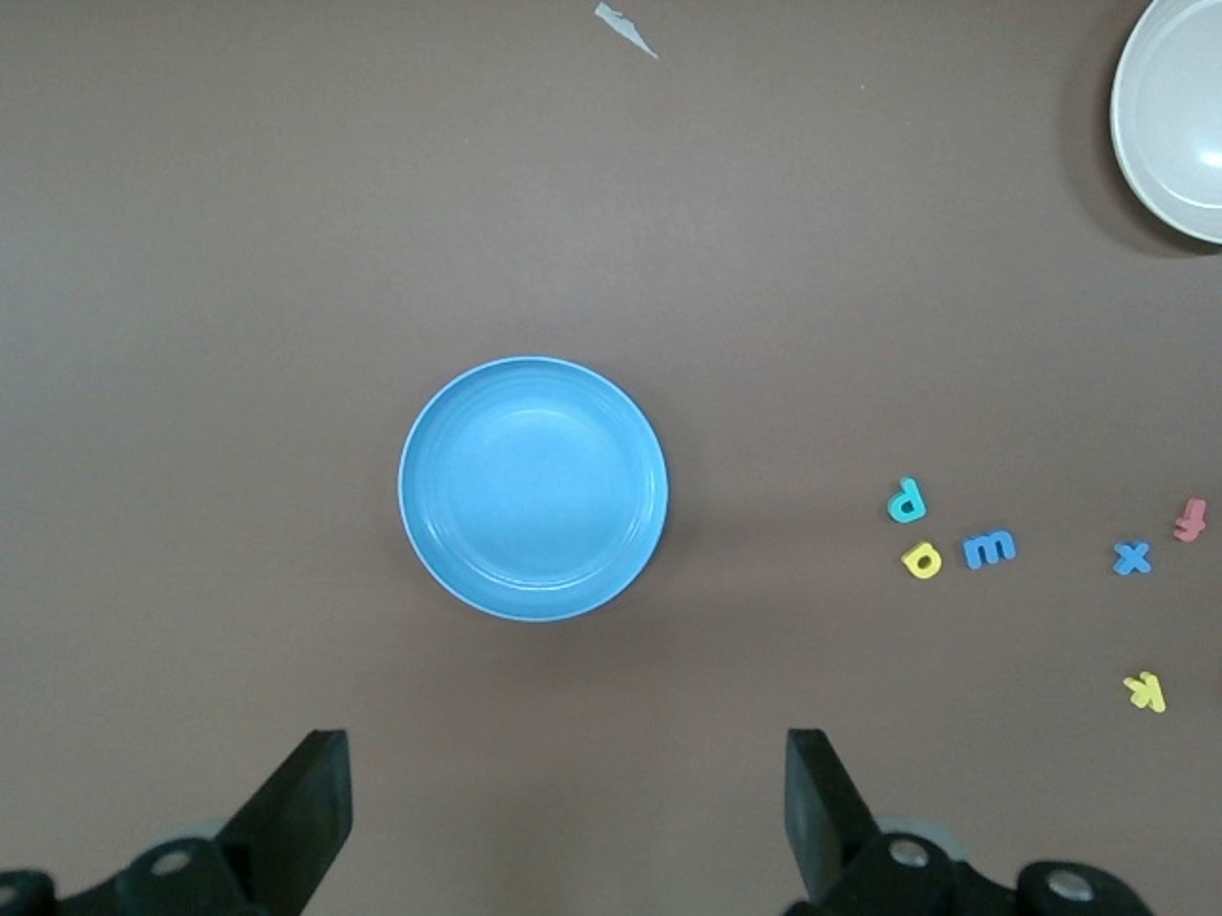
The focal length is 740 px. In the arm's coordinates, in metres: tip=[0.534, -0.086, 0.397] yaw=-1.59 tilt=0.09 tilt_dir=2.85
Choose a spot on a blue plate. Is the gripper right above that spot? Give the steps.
Blue plate: pixel (531, 468)
Going straight down, the gripper lands at: (615, 457)
Gap right in the image ≈ -0.064 m
Gap up in the image ≈ -0.007 m
Image right, in the arm's axes = (cos(yaw), sin(yaw)) = (cos(-1.59), sin(-1.59)) = (-0.019, -1.000)
Image up, in the arm's axes = (-sin(yaw), cos(yaw)) = (1.000, -0.019)
Move = gap right × image right + gap up × image up = -0.064 × (-0.019, -1.000) + (-0.007) × (1.000, -0.019) = (-0.006, 0.064) m
Goal = tip + move = (0.534, -0.086) + (-0.006, 0.064) = (0.528, -0.022) m
Length of the move = √((-0.006)² + 0.064²) = 0.064 m
Lined up (within 0.02 m)? 0.064 ≥ 0.02, so no
